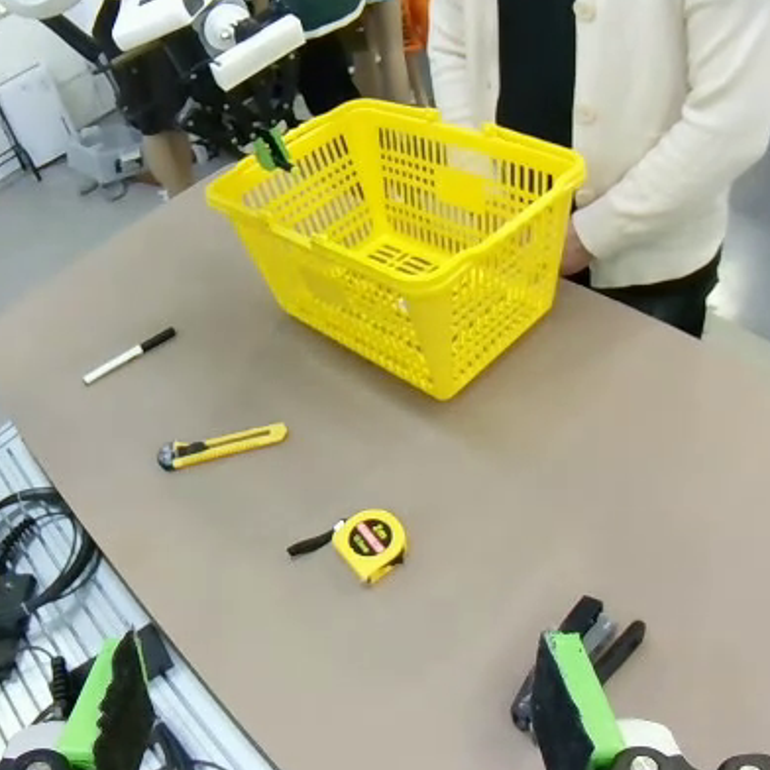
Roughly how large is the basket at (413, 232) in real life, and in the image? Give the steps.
Real span ≈ 39.2 cm
Edges: (218, 179), (554, 291)
Span in pixels = √((554 - 218)² + (291 - 179)²) = 354 px
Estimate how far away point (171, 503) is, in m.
0.72
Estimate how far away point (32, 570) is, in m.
0.89
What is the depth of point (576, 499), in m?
0.61
